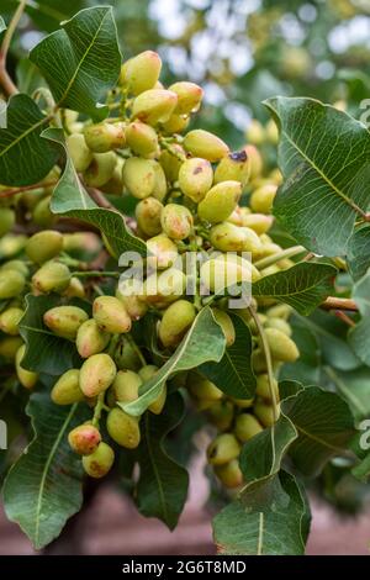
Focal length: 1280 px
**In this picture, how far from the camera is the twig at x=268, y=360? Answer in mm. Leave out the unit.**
605

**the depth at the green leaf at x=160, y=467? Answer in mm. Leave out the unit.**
648

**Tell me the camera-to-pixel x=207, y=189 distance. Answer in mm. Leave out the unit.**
585

